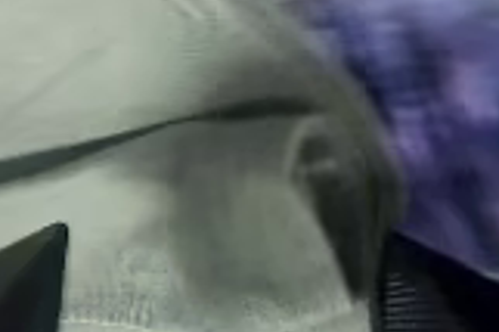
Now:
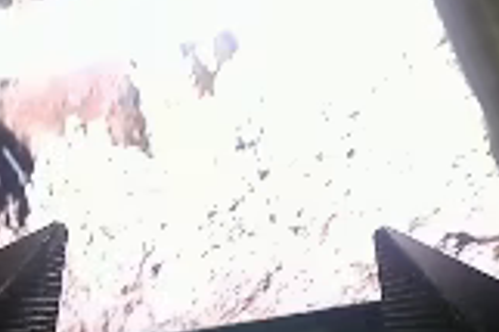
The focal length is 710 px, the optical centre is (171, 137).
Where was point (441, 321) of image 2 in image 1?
on the gripper
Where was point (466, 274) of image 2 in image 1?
on the gripper
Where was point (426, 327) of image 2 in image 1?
on the gripper
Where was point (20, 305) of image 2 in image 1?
on the gripper
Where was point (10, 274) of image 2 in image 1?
on the gripper
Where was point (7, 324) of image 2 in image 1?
on the gripper
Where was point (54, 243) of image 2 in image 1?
on the gripper
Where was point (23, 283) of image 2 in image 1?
on the gripper
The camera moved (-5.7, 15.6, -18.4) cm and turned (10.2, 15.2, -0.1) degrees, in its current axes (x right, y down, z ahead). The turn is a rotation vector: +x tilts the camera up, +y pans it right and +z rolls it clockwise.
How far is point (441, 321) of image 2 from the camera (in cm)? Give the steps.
Match in image 1: it moves with the camera, so can't triangulate
Depth ≈ 13.6 cm
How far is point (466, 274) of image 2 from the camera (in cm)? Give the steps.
Match in image 1: it moves with the camera, so can't triangulate
Depth ≈ 13.5 cm
